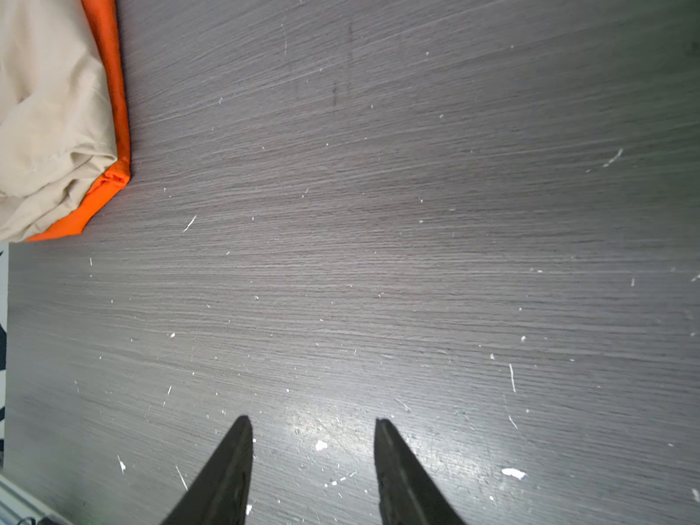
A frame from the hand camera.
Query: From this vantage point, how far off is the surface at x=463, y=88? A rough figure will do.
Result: Looks like 22 cm.
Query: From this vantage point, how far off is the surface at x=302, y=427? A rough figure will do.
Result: Looks like 25 cm.
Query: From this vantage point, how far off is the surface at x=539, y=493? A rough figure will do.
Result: Looks like 20 cm.
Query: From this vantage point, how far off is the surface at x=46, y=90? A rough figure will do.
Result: Looks like 30 cm.
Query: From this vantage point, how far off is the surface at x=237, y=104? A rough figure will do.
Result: Looks like 28 cm.
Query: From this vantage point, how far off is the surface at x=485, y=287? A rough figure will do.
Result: Looks like 21 cm.
